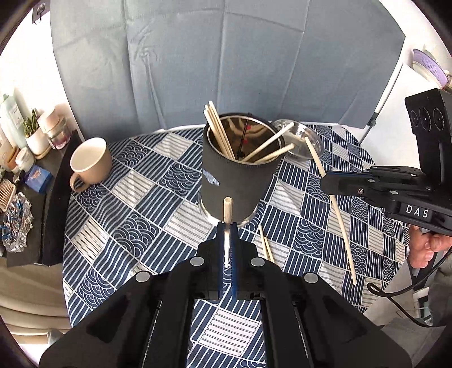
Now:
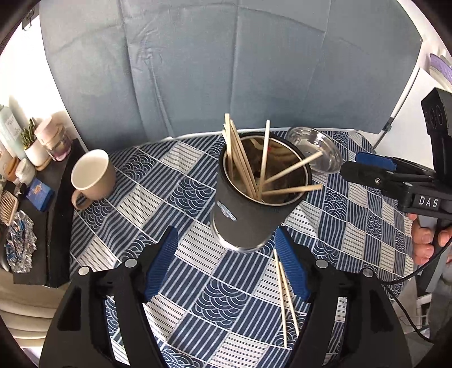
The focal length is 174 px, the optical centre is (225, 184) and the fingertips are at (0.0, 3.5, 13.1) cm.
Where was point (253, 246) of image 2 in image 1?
[238, 222]
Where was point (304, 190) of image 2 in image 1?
[278, 154]
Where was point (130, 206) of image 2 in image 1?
[124, 188]
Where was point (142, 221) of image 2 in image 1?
[135, 201]
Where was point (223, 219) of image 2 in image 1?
[208, 189]
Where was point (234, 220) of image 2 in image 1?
[217, 184]
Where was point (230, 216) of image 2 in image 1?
[214, 182]
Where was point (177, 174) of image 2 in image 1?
[168, 160]
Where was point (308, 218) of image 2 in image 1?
[291, 199]
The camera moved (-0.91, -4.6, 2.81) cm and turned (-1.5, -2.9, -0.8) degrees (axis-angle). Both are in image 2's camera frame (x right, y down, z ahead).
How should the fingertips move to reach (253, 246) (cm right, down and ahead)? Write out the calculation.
Same point in image 1: (238, 222)
Lens distortion: too large to triangulate
Depth ≈ 28.2 cm
Right of the camera ≈ 4.8 cm
Down from the camera ≈ 10.7 cm
From the fingertips = (right, down, depth) - fingertips = (4.8, 10.7, 28.2) - (0.0, 3.5, 13.1) = (4.8, 7.2, 15.1) cm
Between the fingers? no
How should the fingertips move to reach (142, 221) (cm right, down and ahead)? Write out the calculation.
Same point in image 1: (135, 201)
Lens distortion: too large to triangulate
Depth ≈ 29.3 cm
Right of the camera ≈ -15.3 cm
Down from the camera ≈ 6.9 cm
From the fingertips = (right, down, depth) - fingertips = (-15.3, 6.9, 29.3) - (0.0, 3.5, 13.1) = (-15.3, 3.4, 16.2) cm
Between the fingers? no
